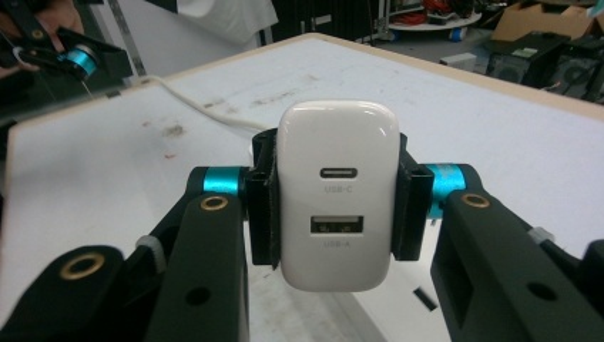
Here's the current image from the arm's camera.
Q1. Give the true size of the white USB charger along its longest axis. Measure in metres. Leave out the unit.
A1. 0.059

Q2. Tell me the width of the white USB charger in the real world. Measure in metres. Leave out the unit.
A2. 0.033

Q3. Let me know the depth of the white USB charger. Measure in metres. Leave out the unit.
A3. 0.091

